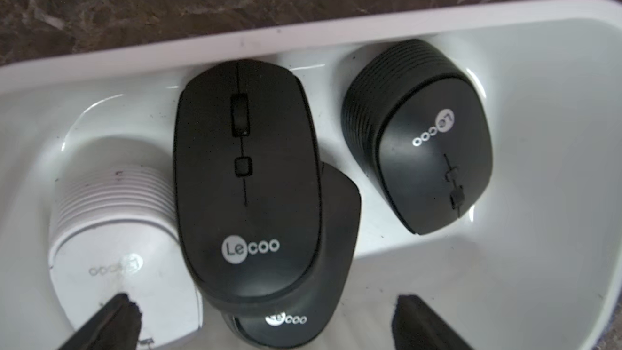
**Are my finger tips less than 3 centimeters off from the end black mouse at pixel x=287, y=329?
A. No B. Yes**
A. No

